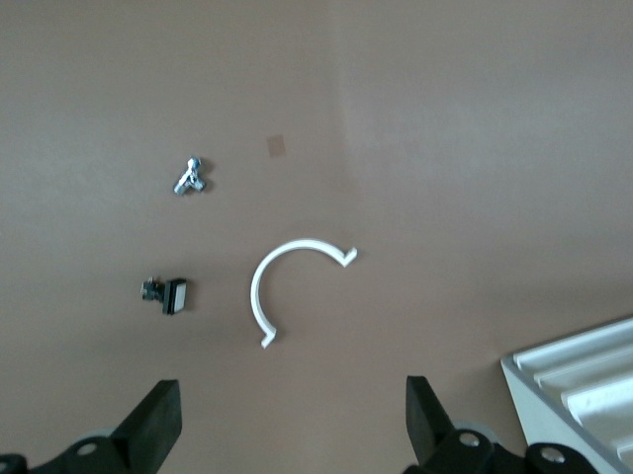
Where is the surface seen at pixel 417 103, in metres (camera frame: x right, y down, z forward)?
(0.140, -0.197, 0.545)

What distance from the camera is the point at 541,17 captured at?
52.8 centimetres

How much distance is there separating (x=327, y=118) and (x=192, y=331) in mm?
381

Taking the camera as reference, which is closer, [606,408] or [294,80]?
[606,408]

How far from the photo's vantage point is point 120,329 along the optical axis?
0.59m

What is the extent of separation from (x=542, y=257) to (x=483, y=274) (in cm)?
9.0

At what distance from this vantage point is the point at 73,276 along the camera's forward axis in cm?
58.5

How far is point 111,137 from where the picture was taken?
56.0 centimetres

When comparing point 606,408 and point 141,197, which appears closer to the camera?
point 606,408

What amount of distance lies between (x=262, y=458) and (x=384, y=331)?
28.6 centimetres

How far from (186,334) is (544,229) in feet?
1.84

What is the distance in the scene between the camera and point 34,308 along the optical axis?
0.59 meters

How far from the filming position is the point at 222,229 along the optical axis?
1.875ft

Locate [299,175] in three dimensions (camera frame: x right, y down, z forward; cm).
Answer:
(-3.0, -9.7, 56.0)

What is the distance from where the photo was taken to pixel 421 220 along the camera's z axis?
0.56 metres

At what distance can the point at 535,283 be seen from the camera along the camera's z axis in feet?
1.87
